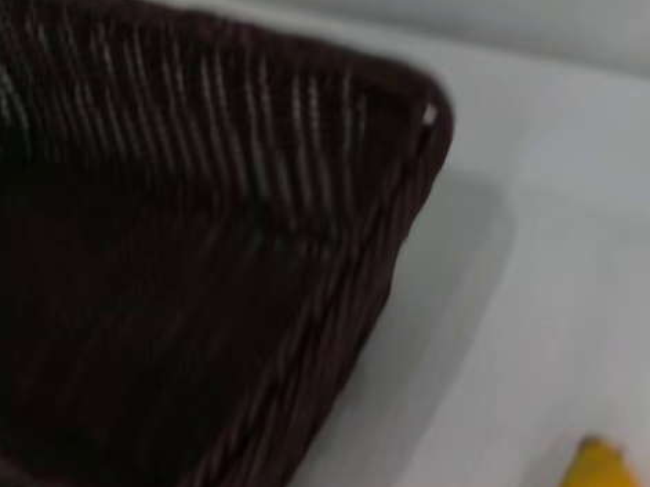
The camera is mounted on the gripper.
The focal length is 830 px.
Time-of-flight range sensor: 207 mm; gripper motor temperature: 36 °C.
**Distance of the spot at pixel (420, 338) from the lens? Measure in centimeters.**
40.8 centimeters, roughly.

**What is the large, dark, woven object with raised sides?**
It is a basket.

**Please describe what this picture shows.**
The slightly blurred picture shows part of a dark brown woven basket on a pale surface, with the tip of a yellow object at the bottom right.

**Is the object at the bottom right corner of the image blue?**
No, the object at the bottom right corner is yellow.

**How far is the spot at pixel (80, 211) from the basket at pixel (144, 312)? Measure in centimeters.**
Straight line: 8.8 centimeters.

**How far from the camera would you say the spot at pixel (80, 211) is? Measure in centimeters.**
It's roughly 48.8 centimeters from the lens.

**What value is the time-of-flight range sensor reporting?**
The time-of-flight range sensor is reporting 207 mm.

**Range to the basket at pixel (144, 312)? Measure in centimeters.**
Its depth is about 43.6 centimeters.

